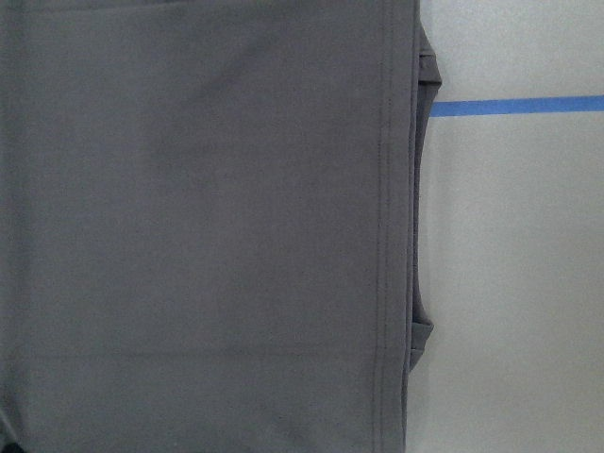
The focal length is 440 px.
Estimate depth: the spot at x=179, y=288.

33.8 centimetres

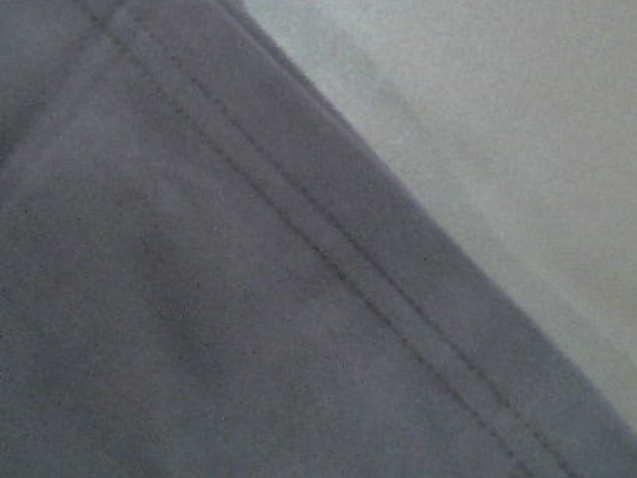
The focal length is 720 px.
Estimate depth: the spot at x=239, y=148.

14.2 centimetres

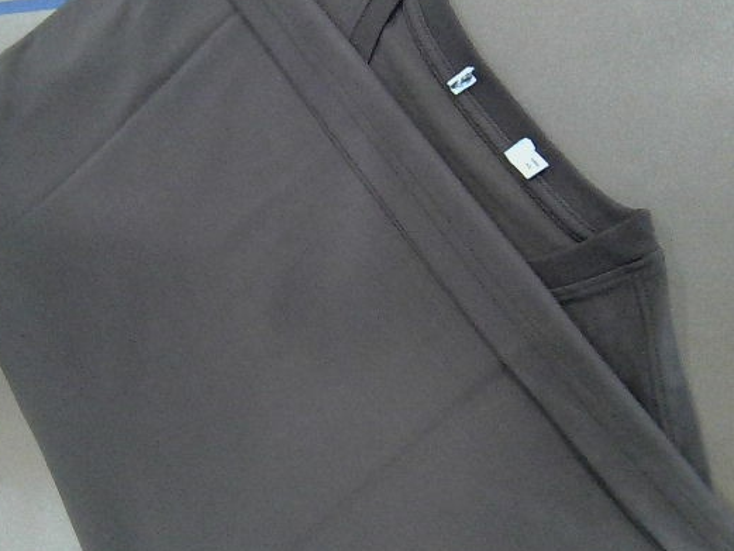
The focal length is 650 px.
Estimate depth: the spot at x=161, y=420.

36.9 centimetres

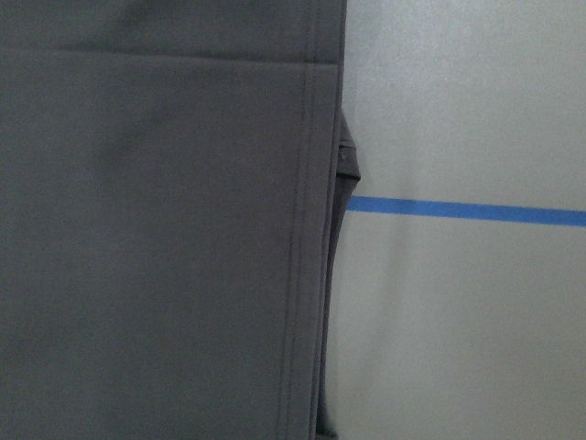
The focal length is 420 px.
Estimate depth: the spot at x=157, y=85.

27.7 centimetres

